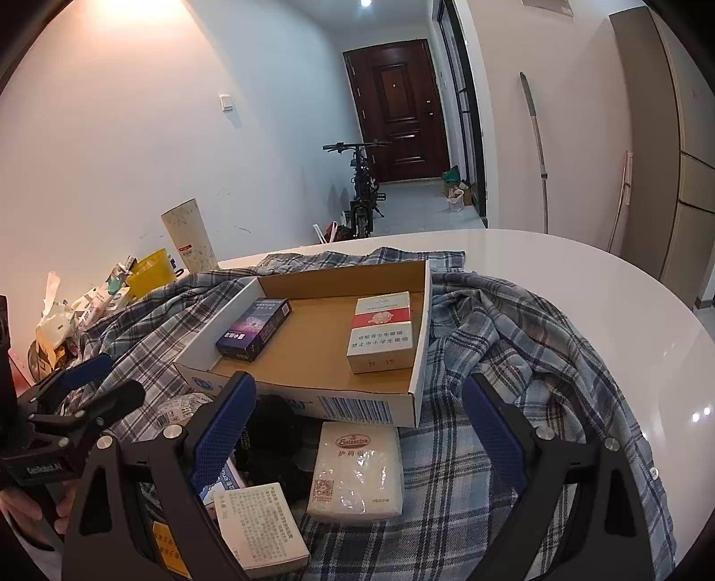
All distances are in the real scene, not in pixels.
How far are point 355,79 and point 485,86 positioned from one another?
9.817ft

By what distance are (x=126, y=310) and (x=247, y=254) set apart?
0.992 meters

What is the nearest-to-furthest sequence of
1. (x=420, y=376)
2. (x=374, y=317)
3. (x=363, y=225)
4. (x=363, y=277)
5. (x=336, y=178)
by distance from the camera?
(x=420, y=376)
(x=374, y=317)
(x=363, y=277)
(x=363, y=225)
(x=336, y=178)

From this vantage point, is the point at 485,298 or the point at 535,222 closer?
the point at 485,298

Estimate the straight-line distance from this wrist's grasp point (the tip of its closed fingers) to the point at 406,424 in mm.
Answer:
76

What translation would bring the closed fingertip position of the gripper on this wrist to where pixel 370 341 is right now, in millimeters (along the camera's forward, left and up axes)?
(105, -11, 0)

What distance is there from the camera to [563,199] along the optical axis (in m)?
1.114

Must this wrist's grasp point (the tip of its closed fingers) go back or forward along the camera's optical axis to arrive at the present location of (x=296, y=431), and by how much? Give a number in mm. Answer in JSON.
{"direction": "forward", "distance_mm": 48}

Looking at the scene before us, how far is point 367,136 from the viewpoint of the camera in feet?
11.621

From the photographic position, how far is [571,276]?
29.6 centimetres

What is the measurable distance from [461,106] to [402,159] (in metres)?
1.560

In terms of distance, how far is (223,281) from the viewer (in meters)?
0.427

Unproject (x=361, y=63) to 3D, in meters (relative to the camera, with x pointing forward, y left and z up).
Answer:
(2.842, -0.080, 3.353)

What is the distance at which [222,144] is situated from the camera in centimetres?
105.2

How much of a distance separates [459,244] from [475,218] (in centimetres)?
221.6

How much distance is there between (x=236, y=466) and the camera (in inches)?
6.63

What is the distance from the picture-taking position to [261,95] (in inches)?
50.50

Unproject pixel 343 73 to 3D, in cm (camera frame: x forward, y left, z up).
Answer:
(285.0, 16.9, 312.1)

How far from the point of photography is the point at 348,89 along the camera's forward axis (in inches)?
119.12

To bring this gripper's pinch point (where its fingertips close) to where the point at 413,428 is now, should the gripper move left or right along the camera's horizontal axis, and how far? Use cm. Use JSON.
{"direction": "right", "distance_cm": 4.2}

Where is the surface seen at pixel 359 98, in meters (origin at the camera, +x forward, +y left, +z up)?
(3.201, -0.056, 2.878)

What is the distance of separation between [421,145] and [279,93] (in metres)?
2.603

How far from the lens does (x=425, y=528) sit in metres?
0.121

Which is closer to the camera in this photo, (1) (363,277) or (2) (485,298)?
(2) (485,298)

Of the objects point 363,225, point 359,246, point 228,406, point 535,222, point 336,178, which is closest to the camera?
point 228,406

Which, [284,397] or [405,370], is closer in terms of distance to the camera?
[284,397]

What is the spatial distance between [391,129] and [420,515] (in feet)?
13.784
